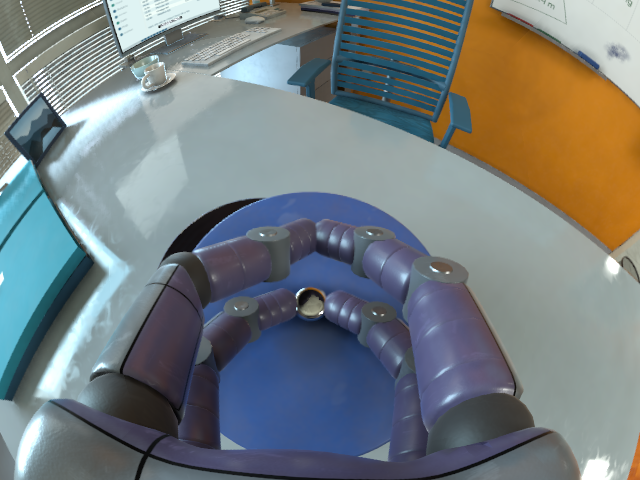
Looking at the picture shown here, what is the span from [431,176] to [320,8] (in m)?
1.209

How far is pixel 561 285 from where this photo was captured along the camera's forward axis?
317 mm

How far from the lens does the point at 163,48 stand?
30.53 inches

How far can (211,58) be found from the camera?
64.9 cm

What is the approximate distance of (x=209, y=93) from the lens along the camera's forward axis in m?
0.544

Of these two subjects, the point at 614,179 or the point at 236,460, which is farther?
the point at 614,179

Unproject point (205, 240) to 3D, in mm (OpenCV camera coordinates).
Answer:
(-87, 0, 193)

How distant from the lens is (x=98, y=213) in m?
0.358

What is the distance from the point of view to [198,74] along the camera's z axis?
610mm

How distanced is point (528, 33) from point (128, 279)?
5.504 feet

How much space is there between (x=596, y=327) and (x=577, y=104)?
131.4 cm

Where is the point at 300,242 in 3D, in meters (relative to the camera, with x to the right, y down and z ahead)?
(-0.009, 0.001, 0.123)

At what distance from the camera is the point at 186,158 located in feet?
1.385

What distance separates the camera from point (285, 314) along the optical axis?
14.7 cm

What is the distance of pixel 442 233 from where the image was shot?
0.358 meters

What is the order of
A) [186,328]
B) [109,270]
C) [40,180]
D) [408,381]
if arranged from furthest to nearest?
1. [40,180]
2. [109,270]
3. [408,381]
4. [186,328]

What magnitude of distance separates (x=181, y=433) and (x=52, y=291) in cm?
38.9

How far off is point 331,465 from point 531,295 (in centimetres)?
42.5

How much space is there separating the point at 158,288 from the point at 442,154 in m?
0.501

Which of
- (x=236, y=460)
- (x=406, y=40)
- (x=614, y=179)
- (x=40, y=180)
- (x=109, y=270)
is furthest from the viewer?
(x=614, y=179)

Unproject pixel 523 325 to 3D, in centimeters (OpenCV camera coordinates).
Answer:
(28.2, 11.9, 28.7)

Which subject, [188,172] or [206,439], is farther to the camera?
[188,172]

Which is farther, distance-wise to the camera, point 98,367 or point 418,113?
point 418,113
